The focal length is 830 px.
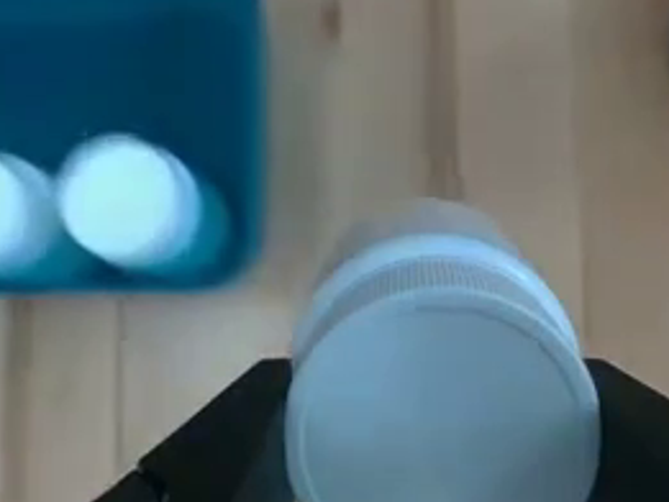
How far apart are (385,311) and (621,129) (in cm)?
25.3

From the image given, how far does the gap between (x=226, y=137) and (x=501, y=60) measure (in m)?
0.11

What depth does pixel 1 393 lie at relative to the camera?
0.33 meters

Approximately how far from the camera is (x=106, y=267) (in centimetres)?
27.1

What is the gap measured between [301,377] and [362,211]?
0.23 meters

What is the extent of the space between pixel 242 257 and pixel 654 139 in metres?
0.16

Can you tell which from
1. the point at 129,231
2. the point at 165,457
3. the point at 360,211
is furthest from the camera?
the point at 360,211

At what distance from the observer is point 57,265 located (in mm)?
272

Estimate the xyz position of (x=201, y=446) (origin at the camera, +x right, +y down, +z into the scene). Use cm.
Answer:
(-1.3, 1.9, 8.1)

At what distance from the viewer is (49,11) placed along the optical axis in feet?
1.11

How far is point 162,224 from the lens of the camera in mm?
252

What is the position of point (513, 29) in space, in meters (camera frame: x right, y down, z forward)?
(0.070, -0.086, 0.325)

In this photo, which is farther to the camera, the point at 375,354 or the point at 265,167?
the point at 265,167

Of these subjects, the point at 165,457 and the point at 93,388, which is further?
the point at 93,388

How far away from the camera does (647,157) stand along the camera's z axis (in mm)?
314

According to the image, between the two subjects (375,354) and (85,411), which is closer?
(375,354)

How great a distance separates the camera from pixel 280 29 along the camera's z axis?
333 millimetres

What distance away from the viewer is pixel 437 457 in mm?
94

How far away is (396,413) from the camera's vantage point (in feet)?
0.31

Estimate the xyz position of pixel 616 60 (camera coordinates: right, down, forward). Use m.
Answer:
(0.109, -0.074, 0.320)

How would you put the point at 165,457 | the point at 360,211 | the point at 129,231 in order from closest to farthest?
the point at 165,457
the point at 129,231
the point at 360,211

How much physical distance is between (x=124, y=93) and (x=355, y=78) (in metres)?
0.09

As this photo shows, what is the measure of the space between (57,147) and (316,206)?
0.345ft
